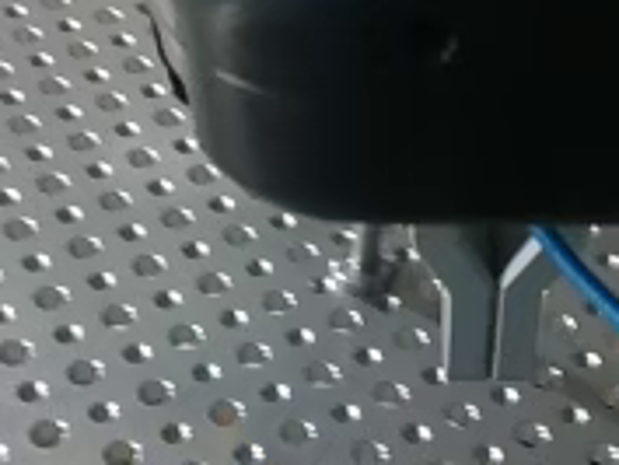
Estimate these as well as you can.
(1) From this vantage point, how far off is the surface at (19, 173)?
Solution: 13.4 inches
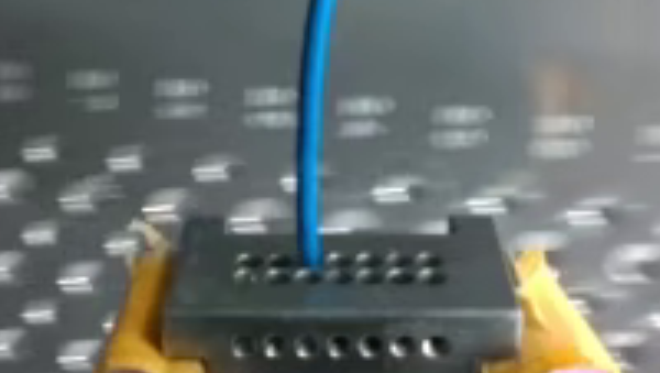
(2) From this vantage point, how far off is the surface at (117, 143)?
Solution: 8.5 inches
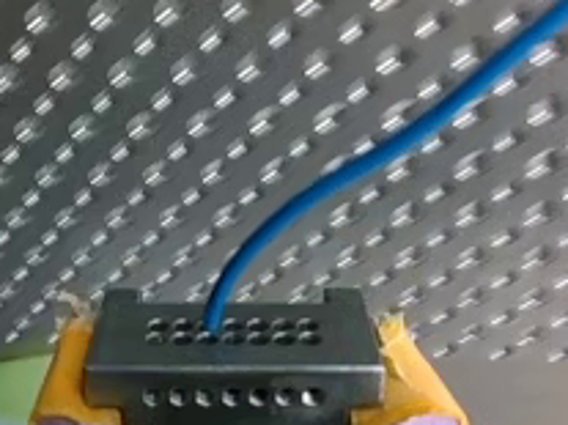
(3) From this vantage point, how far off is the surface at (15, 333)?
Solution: 14.0 inches
